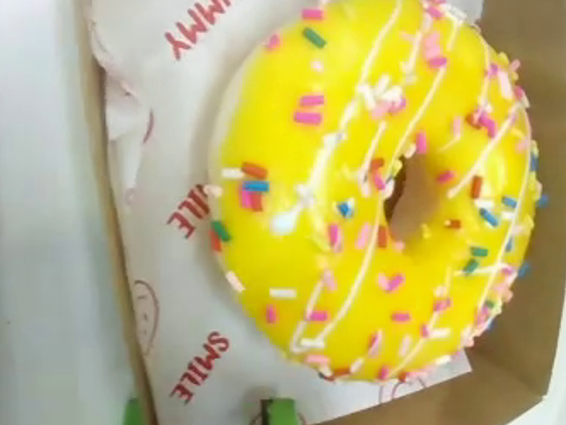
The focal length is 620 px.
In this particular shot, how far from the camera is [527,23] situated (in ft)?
0.521

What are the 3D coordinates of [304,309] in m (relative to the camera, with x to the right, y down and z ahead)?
(0.005, 0.020, 0.128)

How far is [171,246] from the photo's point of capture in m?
0.144

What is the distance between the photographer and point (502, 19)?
16.5cm

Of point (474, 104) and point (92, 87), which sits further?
point (474, 104)

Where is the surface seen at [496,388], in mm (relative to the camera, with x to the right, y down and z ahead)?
(70, 54, 184)

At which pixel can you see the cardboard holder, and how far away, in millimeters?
(529, 82), 163 millimeters

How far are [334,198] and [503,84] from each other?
53 millimetres

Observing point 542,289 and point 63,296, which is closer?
point 63,296

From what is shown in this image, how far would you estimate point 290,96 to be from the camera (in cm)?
12.1

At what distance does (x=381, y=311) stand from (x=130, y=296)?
0.181ft

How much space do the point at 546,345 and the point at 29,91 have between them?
0.158m

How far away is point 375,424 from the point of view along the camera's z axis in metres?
0.179

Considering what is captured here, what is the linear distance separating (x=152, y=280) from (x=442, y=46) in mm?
86

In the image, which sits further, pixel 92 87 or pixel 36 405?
pixel 36 405

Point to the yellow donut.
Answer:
(375, 185)

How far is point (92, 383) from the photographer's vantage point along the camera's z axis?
5.64 inches

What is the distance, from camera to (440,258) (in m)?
0.140

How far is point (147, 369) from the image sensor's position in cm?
14.8
